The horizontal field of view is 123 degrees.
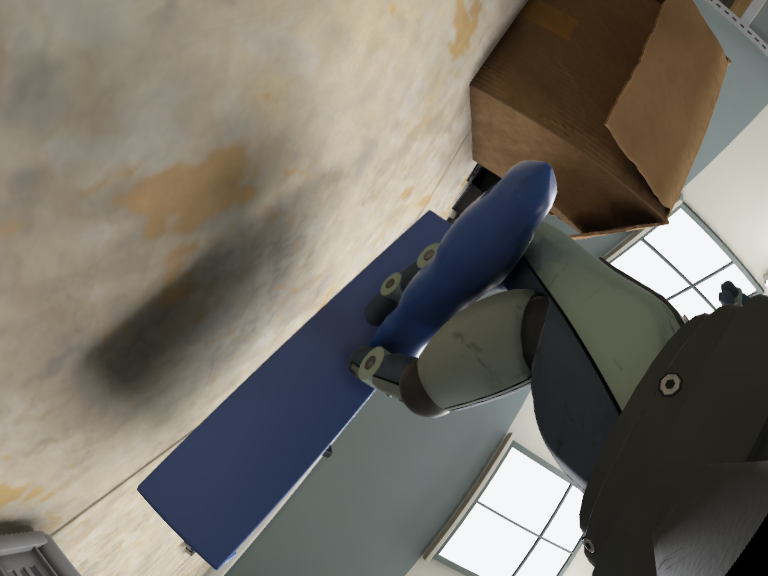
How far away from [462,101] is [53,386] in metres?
0.544

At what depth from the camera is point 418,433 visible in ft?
6.960

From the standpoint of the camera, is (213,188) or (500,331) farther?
(213,188)

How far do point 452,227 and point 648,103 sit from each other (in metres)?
0.436

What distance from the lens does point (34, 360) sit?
0.365 ft

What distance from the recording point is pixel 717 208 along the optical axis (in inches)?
57.74

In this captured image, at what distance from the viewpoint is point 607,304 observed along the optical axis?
0.061 meters

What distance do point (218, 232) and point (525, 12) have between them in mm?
525

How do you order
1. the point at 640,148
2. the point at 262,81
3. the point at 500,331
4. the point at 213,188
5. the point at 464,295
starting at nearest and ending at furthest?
the point at 500,331 < the point at 464,295 < the point at 262,81 < the point at 213,188 < the point at 640,148

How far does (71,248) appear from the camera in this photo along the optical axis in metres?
0.110

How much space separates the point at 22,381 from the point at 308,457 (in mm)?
150

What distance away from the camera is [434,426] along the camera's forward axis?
214.5 centimetres

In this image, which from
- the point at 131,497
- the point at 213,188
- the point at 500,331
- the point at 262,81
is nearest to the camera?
the point at 500,331

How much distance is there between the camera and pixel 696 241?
172.8 cm

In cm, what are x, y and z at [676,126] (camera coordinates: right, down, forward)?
(38.9, -21.5, 33.1)

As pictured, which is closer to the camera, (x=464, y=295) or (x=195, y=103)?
(x=464, y=295)

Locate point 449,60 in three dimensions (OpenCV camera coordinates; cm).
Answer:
(7.0, -24.4, 32.7)

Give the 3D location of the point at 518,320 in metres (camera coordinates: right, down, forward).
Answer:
(0.030, 0.007, 0.076)

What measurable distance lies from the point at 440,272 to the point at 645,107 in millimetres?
435

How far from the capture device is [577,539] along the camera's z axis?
6.108 ft

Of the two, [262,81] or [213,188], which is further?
[213,188]

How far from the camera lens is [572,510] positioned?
1948mm

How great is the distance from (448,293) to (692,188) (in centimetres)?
238.9
